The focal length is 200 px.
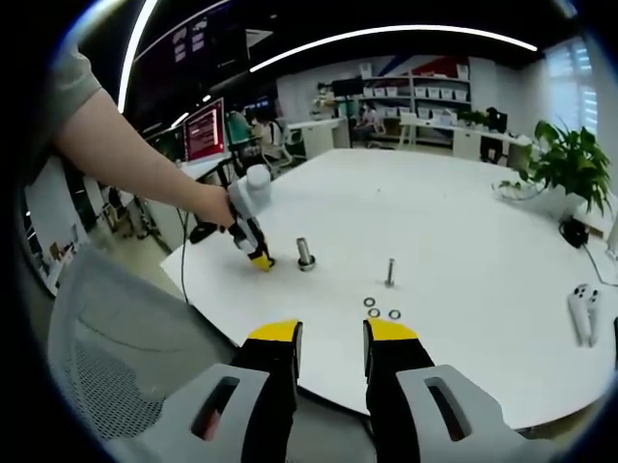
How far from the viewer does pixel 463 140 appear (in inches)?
85.54

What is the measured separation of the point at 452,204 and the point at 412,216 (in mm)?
163

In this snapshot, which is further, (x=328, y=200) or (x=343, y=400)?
(x=328, y=200)

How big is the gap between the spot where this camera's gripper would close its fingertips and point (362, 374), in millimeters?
165

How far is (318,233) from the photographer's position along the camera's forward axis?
1.639ft

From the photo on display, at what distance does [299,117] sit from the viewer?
5.64 metres

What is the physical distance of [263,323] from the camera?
1.002ft

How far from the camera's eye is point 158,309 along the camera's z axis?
0.25 metres

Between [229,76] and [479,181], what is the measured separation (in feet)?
18.37

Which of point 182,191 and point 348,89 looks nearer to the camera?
point 182,191

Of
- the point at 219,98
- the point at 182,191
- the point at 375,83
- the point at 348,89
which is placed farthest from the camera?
the point at 375,83

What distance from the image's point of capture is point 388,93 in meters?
4.32

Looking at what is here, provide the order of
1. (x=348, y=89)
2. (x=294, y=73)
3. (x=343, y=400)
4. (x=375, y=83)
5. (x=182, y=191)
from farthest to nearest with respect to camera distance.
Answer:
(x=294, y=73), (x=375, y=83), (x=348, y=89), (x=182, y=191), (x=343, y=400)

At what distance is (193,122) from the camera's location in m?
0.71

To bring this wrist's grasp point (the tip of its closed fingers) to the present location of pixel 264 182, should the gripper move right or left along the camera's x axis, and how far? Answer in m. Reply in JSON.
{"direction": "left", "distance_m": 0.105}

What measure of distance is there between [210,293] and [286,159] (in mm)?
2550

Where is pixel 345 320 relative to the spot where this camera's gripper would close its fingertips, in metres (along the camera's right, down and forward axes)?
(0.020, 0.084, 0.167)

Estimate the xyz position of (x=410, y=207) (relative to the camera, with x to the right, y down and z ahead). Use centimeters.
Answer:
(24.2, -6.6, 54.1)

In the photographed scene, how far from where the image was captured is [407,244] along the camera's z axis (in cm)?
41.8

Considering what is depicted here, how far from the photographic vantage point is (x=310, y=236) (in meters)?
0.49

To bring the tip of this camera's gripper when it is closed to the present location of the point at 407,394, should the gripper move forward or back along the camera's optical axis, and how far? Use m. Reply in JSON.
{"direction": "back", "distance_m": 0.081}

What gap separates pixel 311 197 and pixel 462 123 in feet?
10.78

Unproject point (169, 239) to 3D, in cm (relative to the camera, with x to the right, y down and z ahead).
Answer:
(-179.0, 9.9, 185.0)

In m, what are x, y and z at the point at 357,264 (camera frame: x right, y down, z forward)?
(0.064, 0.066, 0.393)

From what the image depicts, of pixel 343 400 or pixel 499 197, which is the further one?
pixel 499 197

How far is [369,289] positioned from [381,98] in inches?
225.37

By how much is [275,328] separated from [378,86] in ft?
19.63
